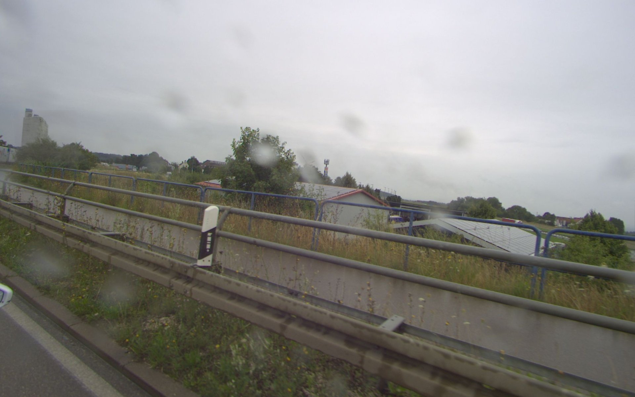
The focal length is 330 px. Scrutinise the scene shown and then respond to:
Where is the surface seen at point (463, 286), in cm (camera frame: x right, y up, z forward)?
(238, -125, 536)

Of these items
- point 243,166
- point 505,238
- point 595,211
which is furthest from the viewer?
point 595,211

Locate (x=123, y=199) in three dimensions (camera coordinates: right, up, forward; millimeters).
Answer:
(-7701, 285, 12889)

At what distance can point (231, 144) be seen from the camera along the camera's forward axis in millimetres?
16969

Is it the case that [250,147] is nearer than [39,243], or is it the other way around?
[39,243]

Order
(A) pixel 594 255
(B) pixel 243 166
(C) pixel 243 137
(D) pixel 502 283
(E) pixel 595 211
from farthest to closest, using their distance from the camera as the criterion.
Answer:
(E) pixel 595 211
(C) pixel 243 137
(B) pixel 243 166
(A) pixel 594 255
(D) pixel 502 283

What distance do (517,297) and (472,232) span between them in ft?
54.0

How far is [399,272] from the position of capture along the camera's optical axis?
19.1 feet

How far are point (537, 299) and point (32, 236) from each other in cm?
792

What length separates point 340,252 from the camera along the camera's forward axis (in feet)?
21.5

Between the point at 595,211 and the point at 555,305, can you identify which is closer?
the point at 555,305

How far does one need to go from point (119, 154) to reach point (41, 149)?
26.4 feet

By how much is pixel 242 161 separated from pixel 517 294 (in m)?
15.0

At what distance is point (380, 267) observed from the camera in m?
6.05

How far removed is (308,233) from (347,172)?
228 feet

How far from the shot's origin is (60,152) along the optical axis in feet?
131

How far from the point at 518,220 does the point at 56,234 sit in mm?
7061

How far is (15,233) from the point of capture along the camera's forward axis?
5843 mm

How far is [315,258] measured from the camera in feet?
22.0

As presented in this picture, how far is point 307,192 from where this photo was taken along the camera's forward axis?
425 inches

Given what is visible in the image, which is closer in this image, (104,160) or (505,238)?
(505,238)

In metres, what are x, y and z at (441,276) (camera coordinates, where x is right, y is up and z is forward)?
(2.07, -1.12, 5.53)

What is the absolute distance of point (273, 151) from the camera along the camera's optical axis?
17026mm
